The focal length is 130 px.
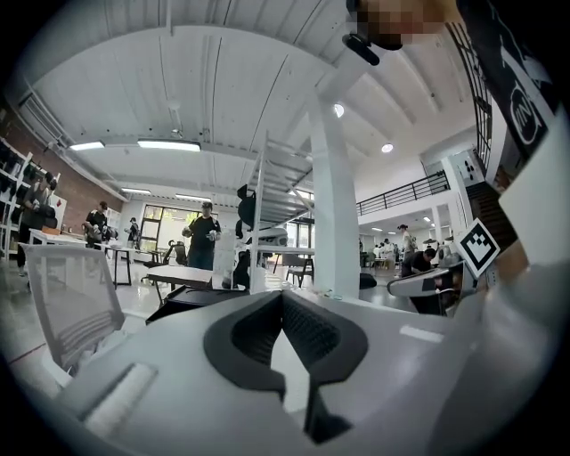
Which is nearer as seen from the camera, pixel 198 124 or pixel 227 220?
pixel 198 124

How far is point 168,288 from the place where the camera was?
92.85 inches

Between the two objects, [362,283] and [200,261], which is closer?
[362,283]

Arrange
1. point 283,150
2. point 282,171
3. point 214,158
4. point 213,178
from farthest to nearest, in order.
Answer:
point 213,178 → point 214,158 → point 282,171 → point 283,150

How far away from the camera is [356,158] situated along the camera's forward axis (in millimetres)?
5249

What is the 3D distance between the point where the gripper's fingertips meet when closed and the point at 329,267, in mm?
779

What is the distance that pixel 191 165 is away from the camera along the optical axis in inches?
112.87

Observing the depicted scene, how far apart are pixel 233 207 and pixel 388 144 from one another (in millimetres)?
7061

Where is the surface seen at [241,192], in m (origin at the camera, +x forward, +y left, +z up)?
(1.615, 0.489, 0.395)

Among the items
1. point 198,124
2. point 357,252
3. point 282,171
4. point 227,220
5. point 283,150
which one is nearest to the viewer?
point 357,252

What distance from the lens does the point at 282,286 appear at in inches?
56.13

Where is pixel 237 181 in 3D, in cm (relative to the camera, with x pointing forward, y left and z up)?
(378.1, 129.5, 128.6)

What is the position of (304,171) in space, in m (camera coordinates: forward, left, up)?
(1.442, -0.261, 0.599)

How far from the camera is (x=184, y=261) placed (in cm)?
404.7

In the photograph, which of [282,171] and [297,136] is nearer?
[282,171]

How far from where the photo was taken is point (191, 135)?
1954mm

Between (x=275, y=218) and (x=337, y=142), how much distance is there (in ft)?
3.901

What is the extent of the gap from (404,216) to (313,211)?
256.01 inches

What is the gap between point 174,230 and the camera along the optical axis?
4.390 meters

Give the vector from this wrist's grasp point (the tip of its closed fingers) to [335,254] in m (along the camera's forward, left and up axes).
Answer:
(0.667, -0.325, -0.130)

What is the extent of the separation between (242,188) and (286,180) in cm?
80.9

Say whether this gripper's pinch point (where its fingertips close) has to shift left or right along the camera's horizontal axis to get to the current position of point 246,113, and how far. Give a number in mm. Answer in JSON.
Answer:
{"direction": "left", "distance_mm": 537}

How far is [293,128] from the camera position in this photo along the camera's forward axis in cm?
175.1

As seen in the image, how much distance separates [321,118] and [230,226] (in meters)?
4.940

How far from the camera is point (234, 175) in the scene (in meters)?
3.483

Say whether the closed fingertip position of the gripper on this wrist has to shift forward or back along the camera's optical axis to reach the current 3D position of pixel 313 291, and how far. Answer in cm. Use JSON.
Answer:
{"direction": "forward", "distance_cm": 53.9}

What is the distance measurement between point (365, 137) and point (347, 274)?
552.3cm
